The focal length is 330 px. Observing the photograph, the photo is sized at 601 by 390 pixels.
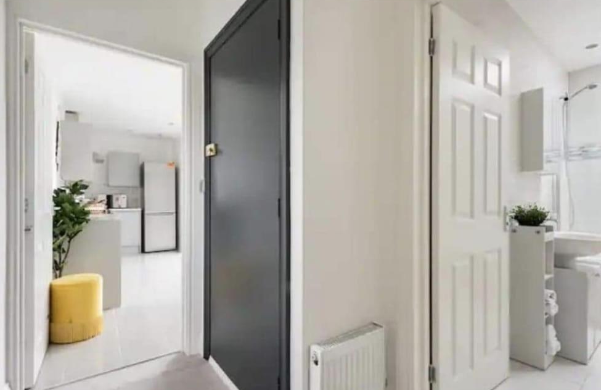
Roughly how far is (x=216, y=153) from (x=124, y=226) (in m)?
5.21

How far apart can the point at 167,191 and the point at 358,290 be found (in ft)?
20.0

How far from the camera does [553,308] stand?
223 cm

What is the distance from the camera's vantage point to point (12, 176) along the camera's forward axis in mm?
1697

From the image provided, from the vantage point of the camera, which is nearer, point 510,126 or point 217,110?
point 217,110

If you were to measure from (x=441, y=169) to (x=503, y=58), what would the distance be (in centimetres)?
103

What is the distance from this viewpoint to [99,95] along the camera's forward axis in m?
4.25

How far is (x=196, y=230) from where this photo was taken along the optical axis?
7.75 ft

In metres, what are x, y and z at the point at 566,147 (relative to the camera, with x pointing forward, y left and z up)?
(3.36, -2.69, 0.48)

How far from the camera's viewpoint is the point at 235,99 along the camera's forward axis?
1930 millimetres

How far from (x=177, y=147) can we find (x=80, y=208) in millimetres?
4424

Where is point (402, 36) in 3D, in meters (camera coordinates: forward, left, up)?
(1.66, -0.51, 0.80)

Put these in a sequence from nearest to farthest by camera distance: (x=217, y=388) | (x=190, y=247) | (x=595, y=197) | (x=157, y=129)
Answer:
(x=217, y=388) < (x=190, y=247) < (x=595, y=197) < (x=157, y=129)

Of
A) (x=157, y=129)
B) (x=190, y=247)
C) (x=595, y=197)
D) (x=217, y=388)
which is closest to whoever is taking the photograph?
(x=217, y=388)

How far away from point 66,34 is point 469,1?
2.42 m

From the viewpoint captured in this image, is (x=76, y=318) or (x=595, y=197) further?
(x=595, y=197)

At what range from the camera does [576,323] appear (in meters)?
2.32

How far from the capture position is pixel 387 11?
168 cm

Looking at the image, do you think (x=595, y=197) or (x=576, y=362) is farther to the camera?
(x=595, y=197)

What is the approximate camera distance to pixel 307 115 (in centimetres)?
140

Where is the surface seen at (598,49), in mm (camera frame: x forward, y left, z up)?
(3040, -2738, 1338)

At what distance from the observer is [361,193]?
1575mm

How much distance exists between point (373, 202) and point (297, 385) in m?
0.89
